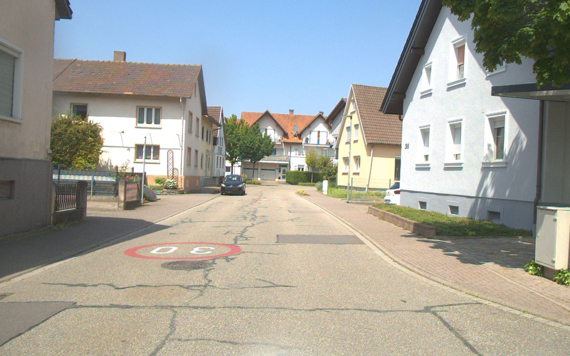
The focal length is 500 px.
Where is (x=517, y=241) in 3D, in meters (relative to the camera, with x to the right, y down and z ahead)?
(5.60, 1.45, 11.86)

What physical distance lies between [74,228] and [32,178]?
213 cm

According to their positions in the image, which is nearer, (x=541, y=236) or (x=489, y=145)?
(x=541, y=236)

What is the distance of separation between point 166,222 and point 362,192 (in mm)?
25994

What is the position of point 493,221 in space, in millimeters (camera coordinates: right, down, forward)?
(6276, 1239, 14805)

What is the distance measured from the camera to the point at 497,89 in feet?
40.2

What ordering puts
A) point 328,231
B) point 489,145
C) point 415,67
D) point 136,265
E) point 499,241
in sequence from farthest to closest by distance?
1. point 415,67
2. point 489,145
3. point 328,231
4. point 499,241
5. point 136,265

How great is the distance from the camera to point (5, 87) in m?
10.6

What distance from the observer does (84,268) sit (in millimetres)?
8334

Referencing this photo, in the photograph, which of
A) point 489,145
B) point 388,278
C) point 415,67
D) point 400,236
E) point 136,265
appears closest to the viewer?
point 388,278

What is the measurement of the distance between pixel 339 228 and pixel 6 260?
8.91 meters

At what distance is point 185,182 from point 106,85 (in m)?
8.37

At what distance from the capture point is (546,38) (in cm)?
816

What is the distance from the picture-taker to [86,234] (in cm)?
1222

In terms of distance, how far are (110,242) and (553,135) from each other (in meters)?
11.3

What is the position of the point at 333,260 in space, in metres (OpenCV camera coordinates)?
(0.89, 1.45, 9.16)

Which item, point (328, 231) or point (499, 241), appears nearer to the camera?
point (499, 241)

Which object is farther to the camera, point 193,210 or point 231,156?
point 231,156

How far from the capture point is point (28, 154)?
37.3 ft

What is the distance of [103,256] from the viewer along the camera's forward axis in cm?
942

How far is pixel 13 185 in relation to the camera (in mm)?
10725

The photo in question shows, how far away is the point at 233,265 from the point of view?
8621 millimetres

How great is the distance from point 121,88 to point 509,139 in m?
27.0
